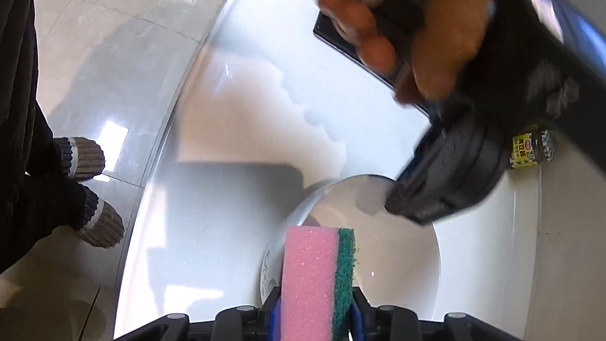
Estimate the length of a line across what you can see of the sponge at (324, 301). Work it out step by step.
Physical span ≈ 2.8 cm
Endpoints: (280, 299), (350, 303)
Apparent span = √((350 - 280)² + (303 - 299)²) = 70 px
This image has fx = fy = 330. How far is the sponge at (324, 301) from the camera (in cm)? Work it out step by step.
Distance from the camera = focal length · physical span / apparent span = 330 · 2.8 / 70 = 13.2 cm
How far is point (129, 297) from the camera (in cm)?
18.6
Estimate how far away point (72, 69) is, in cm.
73.0
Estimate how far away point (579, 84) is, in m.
0.071
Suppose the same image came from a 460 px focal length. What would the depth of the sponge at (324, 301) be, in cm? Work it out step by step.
Distance from the camera = focal length · physical span / apparent span = 460 · 2.8 / 70 = 18.4 cm
